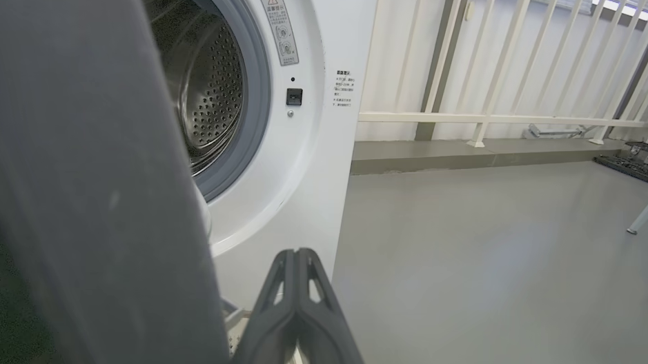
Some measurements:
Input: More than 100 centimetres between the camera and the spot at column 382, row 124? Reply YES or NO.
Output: YES
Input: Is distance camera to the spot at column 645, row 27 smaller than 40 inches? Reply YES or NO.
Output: NO
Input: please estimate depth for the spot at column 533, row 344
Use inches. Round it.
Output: roughly 28 inches
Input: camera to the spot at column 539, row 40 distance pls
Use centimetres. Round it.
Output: roughly 166 centimetres
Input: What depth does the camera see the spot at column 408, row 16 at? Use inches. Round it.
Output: roughly 55 inches
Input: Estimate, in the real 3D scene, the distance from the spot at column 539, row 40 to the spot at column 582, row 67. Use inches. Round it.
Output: roughly 18 inches
